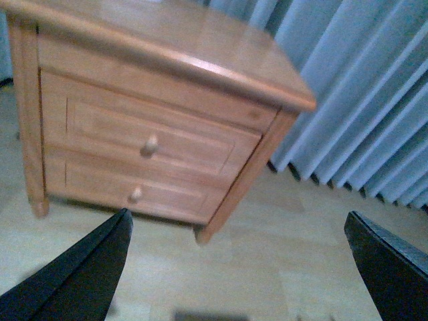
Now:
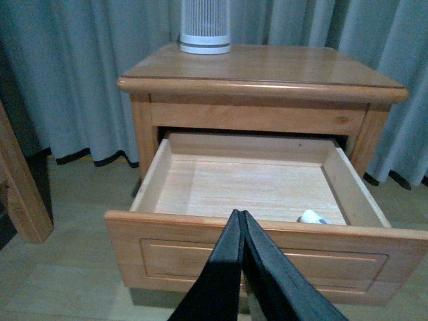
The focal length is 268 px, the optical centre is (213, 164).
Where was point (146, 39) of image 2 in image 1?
out of view
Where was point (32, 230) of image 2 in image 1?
out of view
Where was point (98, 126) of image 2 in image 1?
out of view
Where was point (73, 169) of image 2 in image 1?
out of view
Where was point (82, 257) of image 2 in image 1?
out of view
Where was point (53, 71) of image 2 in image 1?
out of view
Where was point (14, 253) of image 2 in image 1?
out of view
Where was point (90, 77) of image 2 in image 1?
out of view
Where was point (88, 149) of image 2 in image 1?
out of view
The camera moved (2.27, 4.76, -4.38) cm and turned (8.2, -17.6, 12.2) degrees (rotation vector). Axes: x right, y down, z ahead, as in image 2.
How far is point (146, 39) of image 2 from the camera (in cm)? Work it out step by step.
Same point in image 1: out of view, so can't triangulate
Depth ≈ 81.7 cm
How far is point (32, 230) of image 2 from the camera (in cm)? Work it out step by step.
Same point in image 1: out of view, so can't triangulate
Depth ≈ 70.6 cm
